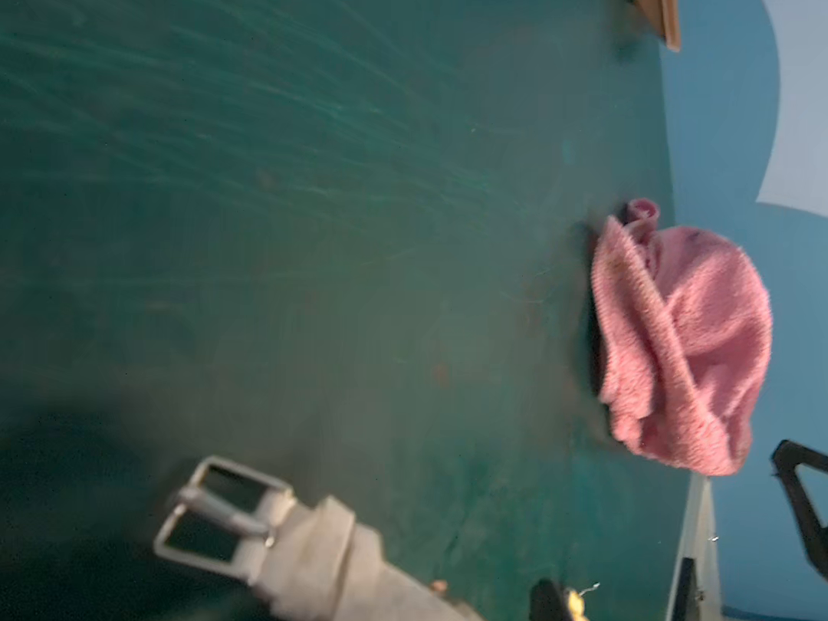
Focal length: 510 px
1. How far do I need to slide sideways to line up with the cloth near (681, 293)? A rough figure will do. Reply in plain English.
Estimate: 111 mm right.
2. depth from camera for the cloth
A rough figure will do. Reply in plain English.
Looks like 284 mm.
